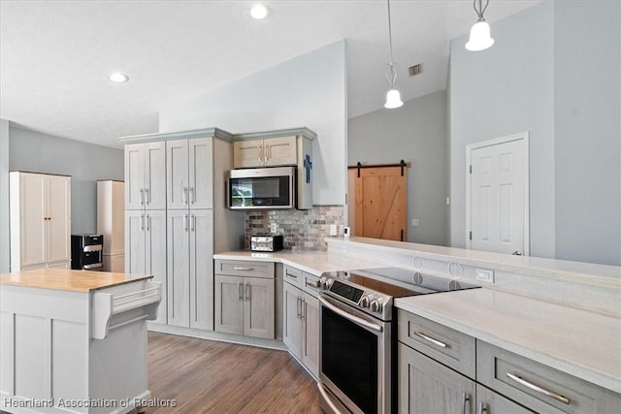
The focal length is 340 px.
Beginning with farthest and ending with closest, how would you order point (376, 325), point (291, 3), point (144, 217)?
1. point (144, 217)
2. point (291, 3)
3. point (376, 325)

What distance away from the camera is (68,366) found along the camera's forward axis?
6.31 feet

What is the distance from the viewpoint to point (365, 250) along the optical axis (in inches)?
113

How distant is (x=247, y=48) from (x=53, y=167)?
445 cm

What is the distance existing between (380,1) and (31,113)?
4871 millimetres

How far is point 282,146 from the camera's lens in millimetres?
3637

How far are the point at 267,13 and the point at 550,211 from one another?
3.32m

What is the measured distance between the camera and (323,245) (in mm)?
3721

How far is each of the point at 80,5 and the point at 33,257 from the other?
13.1 feet

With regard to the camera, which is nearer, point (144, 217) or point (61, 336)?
point (61, 336)

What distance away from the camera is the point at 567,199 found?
10.5ft

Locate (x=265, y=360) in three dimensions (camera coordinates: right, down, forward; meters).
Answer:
(-0.41, 1.39, 3.03)

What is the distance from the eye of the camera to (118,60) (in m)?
3.58

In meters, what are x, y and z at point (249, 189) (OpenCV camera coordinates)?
(-0.66, -0.19, 3.65)

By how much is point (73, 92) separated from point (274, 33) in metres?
2.75

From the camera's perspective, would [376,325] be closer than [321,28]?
Yes

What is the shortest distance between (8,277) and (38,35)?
227 centimetres

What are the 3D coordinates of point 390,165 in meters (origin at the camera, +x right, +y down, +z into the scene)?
(1.46, -0.76, 6.10)

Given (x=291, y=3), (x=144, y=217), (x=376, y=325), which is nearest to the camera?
(x=376, y=325)

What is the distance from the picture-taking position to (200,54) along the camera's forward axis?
363 cm

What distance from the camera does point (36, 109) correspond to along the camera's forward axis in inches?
180

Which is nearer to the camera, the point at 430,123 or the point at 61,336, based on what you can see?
the point at 61,336

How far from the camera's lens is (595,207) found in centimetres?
301
